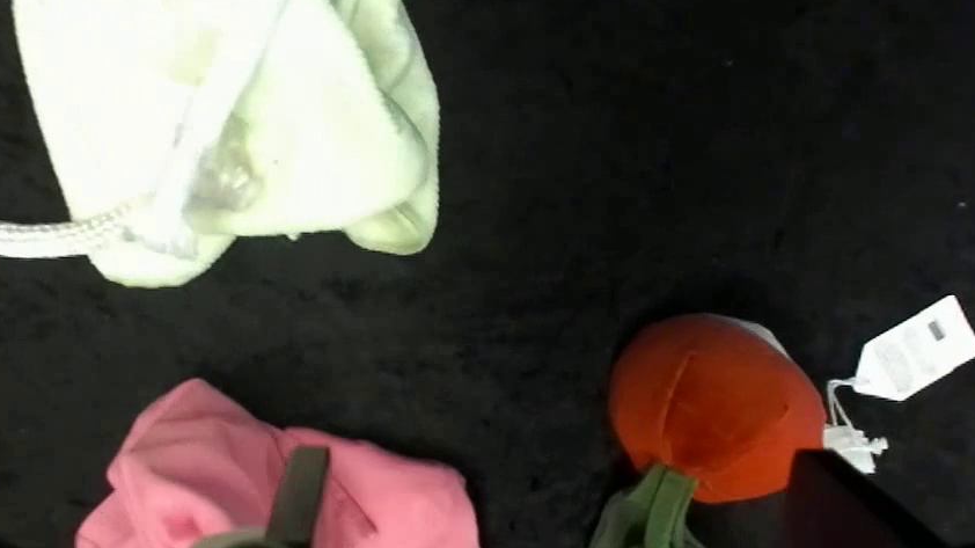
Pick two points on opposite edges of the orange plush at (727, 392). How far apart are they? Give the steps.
Actual span ~ 6.4 cm
Edges: (663, 462), (774, 341)
Span in the image = sqrt((774 - 663)**2 + (462 - 341)**2) = 164 px
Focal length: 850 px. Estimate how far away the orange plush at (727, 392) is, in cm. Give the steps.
Distance from the camera = focal length * actual span / span in the image = 850 * 6.4 / 164 = 33.2 cm
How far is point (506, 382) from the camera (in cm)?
38.9
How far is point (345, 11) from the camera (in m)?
0.289
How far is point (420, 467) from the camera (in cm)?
38.6
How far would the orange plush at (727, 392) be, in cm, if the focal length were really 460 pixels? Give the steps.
Distance from the camera = focal length * actual span / span in the image = 460 * 6.4 / 164 = 18.0 cm
